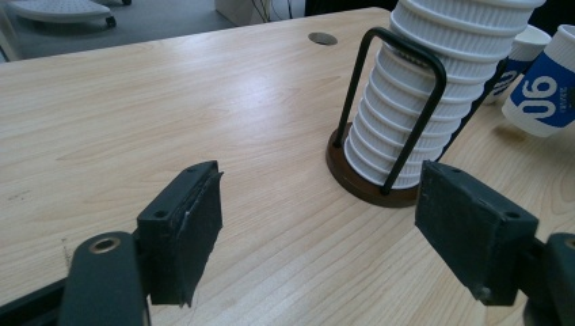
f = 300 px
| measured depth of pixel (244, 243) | 21.2 cm |
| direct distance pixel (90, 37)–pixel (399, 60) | 184.4 cm |
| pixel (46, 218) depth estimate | 20.5 cm |
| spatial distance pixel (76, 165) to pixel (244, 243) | 15.7 cm |
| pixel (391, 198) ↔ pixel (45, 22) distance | 207.8 cm |
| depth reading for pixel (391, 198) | 24.7 cm |
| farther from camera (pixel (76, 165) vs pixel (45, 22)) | pixel (45, 22) |
